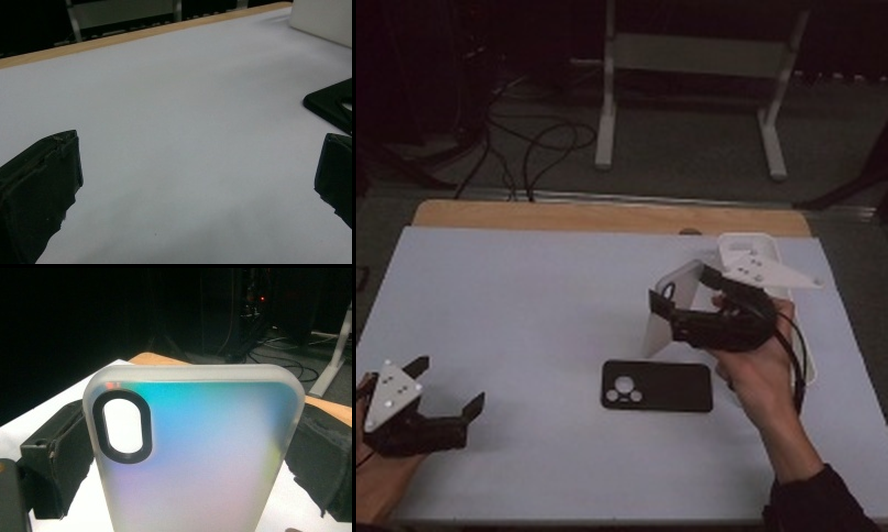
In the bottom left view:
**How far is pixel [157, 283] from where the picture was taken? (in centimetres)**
About 142.4 cm.

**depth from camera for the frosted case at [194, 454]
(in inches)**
Around 3.1 in.

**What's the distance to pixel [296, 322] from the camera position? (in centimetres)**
About 165.3 cm from the camera.

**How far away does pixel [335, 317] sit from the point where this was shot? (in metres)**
Close to 1.851 m.

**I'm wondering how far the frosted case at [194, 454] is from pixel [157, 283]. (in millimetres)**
Around 1528 mm.

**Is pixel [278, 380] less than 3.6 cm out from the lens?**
no

